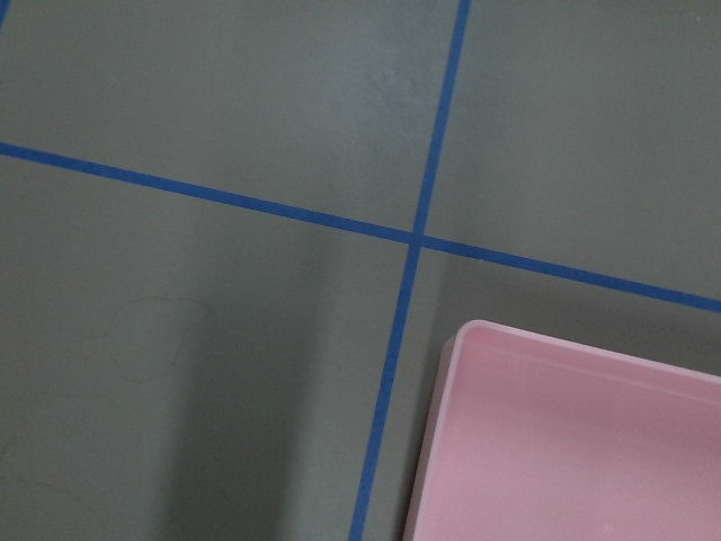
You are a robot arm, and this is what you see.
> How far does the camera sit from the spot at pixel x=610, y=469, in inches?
16.1 in
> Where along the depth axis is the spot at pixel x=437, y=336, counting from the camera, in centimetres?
42.5 cm
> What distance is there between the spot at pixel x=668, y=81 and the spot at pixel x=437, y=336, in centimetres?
30.7 cm
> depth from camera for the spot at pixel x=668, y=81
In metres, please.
0.460 m
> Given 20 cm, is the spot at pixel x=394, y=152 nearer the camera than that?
no
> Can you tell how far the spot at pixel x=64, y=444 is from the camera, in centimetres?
41.0 cm
